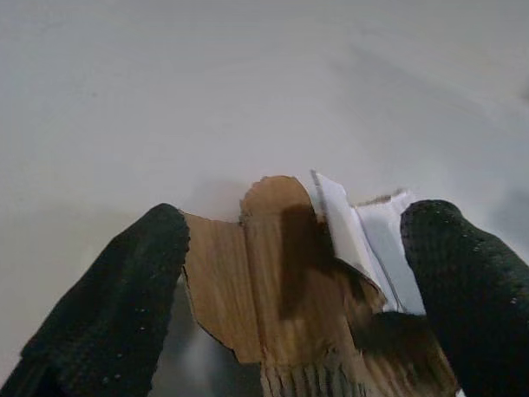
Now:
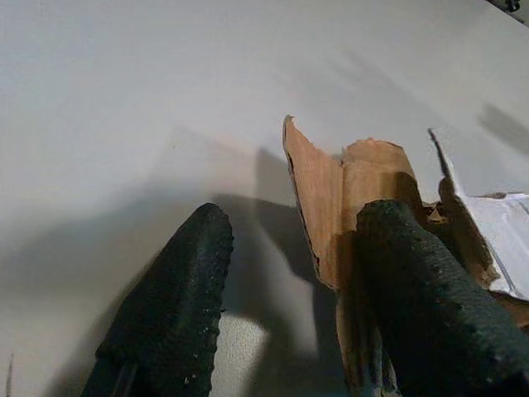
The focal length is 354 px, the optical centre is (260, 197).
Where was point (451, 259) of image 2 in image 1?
on the gripper
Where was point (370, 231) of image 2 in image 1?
on the gripper
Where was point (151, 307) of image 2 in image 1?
on the gripper
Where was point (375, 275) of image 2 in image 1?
on the gripper
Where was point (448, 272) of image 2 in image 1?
on the gripper
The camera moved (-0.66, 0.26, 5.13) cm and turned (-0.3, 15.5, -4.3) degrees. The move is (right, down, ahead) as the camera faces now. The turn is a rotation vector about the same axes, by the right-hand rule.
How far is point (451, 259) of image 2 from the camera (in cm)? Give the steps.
Match in image 1: it moves with the camera, so can't triangulate
Depth ≈ 6.8 cm
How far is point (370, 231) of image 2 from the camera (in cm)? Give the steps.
Match in image 1: it moves with the camera, so can't triangulate
Depth ≈ 8.9 cm
